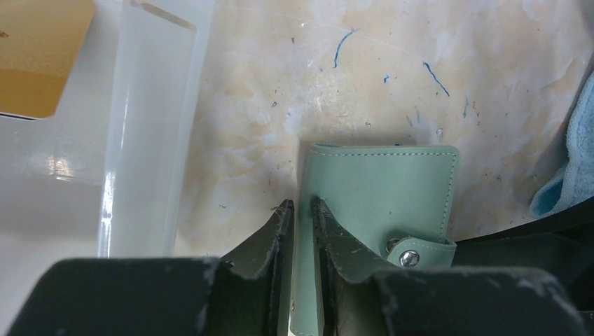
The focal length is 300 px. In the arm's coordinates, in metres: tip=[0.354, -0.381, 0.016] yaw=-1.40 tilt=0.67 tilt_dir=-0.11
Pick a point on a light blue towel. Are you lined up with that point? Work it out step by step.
Light blue towel: pixel (568, 189)
Spot straight below the gripper: (302, 207)
Offset right in the picture ≈ 0.158 m
Offset up in the picture ≈ 0.002 m
Picture right, in the arm's axes = (cos(yaw), sin(yaw)) = (cos(-1.40), sin(-1.40)) = (0.170, -0.985)
Picture up, in the arm's axes = (-sin(yaw), cos(yaw)) = (0.985, 0.170)
Move = offset right × picture right + offset up × picture up = 0.158 × (0.170, -0.985) + 0.002 × (0.985, 0.170) = (0.029, -0.155) m
Target = tip + move = (0.354, -0.381) + (0.029, -0.155) = (0.383, -0.536) m
Length of the move = √(0.029² + (-0.155)²) = 0.158 m
Lined up (within 0.02 m)? 0.158 ≥ 0.02, so no
